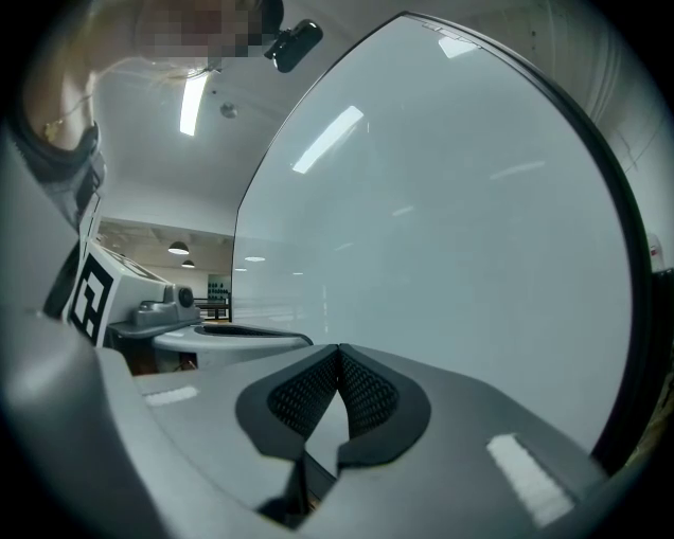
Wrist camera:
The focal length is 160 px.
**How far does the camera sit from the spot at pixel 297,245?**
The camera is 0.26 metres from the spot at pixel 297,245.

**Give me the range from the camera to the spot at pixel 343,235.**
The depth is 0.18 metres.

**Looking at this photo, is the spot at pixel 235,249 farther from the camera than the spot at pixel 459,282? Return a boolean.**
True

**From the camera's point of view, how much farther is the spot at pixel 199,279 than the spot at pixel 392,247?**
3.52 metres farther.

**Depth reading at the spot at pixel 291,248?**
The camera is 0.27 metres from the spot at pixel 291,248.

